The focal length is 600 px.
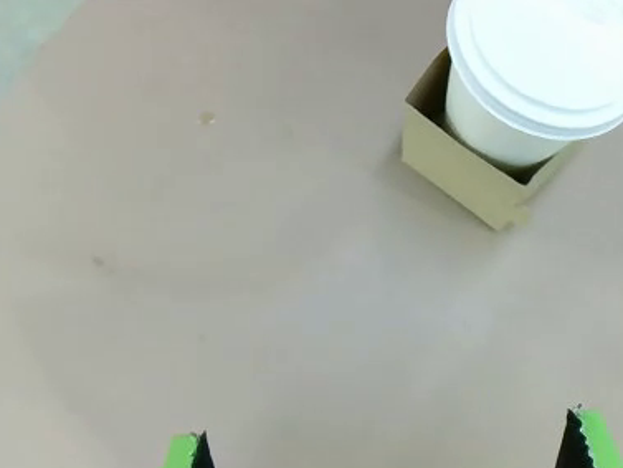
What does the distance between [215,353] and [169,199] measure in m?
0.112

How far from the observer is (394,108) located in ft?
1.354

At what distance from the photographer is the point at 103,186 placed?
0.421m

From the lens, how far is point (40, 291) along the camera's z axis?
411mm

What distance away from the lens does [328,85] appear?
420 mm

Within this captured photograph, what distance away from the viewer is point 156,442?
384mm

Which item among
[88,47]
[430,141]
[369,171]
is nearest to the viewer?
[430,141]

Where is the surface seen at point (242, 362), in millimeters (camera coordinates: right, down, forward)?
(-47, 85, 389)

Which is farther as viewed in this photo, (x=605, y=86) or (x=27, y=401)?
(x=27, y=401)

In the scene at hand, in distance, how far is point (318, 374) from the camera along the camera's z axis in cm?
38.3

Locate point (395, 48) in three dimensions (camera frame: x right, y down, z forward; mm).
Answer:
(60, -136, 421)

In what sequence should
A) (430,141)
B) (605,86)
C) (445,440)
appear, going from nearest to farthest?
(605,86) → (430,141) → (445,440)

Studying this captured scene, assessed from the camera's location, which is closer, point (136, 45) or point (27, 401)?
point (27, 401)

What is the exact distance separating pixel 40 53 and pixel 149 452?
0.327 meters

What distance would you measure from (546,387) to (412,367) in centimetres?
9.2

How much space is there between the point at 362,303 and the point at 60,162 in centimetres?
25.0

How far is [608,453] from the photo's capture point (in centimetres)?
10.2

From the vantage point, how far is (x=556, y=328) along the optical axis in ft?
1.229

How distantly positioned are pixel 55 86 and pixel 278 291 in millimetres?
246

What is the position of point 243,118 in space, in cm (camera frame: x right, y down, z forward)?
(-4.9, -8.3, 42.1)

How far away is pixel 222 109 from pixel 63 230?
0.146 metres

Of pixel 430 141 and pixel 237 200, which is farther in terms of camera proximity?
pixel 237 200

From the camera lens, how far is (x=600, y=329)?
0.372m
